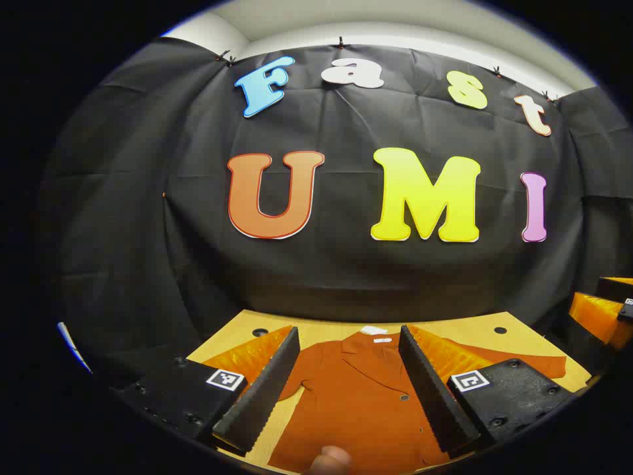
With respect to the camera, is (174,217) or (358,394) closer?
(358,394)

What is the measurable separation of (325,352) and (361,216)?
1.482 feet

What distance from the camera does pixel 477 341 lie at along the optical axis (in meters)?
0.45

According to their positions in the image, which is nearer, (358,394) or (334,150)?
(358,394)

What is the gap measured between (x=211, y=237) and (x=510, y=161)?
3.520 feet

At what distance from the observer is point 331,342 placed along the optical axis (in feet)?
1.87

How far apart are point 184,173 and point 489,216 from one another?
106.1cm

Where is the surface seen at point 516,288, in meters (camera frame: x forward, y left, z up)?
(0.510, -0.748, -0.224)

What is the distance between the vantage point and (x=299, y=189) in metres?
0.61

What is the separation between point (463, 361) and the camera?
0.07 metres

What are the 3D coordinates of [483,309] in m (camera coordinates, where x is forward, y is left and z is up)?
(0.554, -0.602, -0.308)

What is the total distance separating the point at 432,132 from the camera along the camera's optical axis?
0.51 m

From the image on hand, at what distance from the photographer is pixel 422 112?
51.7 centimetres

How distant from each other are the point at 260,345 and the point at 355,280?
52.9 cm

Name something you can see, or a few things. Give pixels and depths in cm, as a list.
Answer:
- light wooden table (462, 328): 54.7 cm

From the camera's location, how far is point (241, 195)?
642 mm

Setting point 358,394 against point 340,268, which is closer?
point 358,394

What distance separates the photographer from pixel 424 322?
0.63 m
